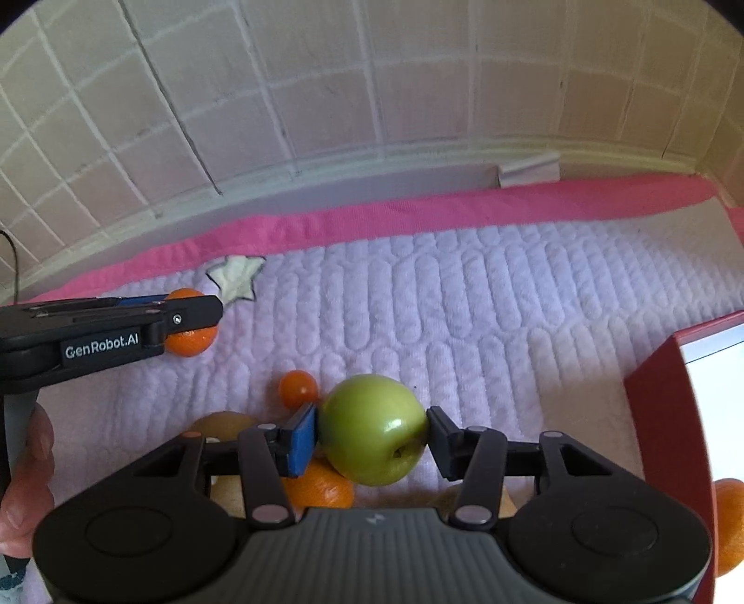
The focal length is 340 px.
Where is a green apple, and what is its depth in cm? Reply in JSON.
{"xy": [373, 424], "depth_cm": 11.3}
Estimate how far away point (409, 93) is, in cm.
20.9
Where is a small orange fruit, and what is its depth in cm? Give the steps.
Pixel: (298, 386)
Edges: (279, 395), (316, 381)
Span in pixels = √((316 − 279)² + (395 − 381)²) = 40 px
Real span ≈ 2.2 cm
Distance from the camera = focal length × real span / span in pixels = 340 × 2.2 / 40 = 18.7 cm
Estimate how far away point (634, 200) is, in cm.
22.3
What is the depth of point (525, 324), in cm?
19.5
